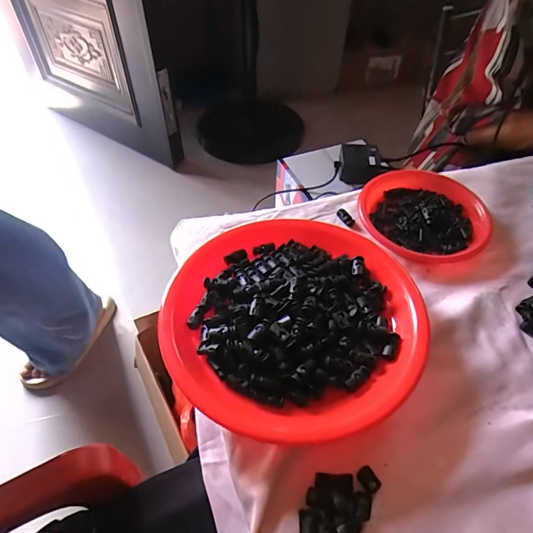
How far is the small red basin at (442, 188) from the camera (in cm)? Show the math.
Edges: (359, 217), (491, 217)
True size ≈ 17.1 cm
Size in pixels = 491 − 359 = 132 px
Focal length ≈ 400 px
Depth = focal length × true size ÷ size in pixels = 400 × 17.1 ÷ 132 = 51.8 cm
